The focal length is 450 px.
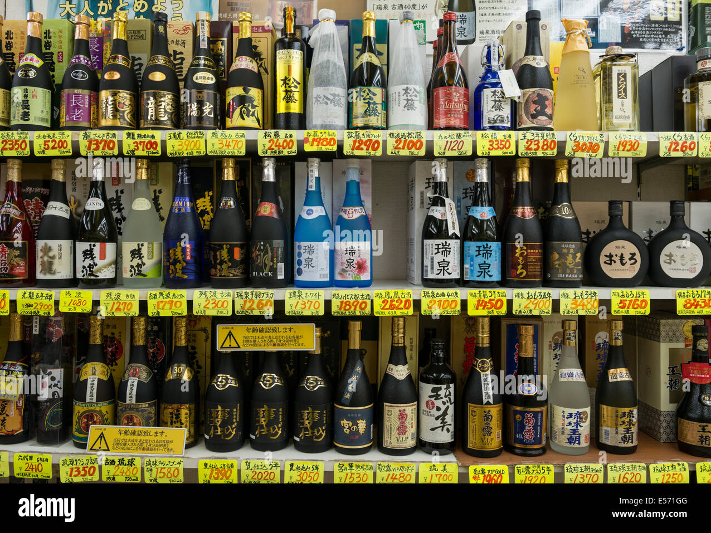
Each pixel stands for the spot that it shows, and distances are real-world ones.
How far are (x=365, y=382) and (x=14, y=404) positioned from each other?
1.02m

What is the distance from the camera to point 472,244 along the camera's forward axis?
4.20ft

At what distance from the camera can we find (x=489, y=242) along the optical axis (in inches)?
49.8

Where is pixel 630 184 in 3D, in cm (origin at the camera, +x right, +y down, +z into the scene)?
(97, -29, 159)

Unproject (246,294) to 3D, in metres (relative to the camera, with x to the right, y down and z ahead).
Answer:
(-0.29, 0.07, 1.18)

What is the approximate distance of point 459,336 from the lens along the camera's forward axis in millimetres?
1444

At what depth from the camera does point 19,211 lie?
1.39 m

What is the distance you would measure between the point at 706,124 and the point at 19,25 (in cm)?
209

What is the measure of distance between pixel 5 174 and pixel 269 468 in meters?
1.29

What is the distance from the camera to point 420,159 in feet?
4.70

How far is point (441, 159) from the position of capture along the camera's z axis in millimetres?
1307

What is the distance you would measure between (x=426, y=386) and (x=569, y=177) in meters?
0.86

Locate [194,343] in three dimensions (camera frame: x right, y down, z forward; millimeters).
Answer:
(-518, 248, 1441)

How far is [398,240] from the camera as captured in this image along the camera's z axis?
1588mm

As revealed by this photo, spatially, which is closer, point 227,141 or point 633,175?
point 227,141

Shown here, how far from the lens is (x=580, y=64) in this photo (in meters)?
1.35

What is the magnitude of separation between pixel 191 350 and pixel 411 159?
37.6 inches

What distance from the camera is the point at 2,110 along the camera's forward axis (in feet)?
4.25

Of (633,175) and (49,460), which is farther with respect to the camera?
(633,175)
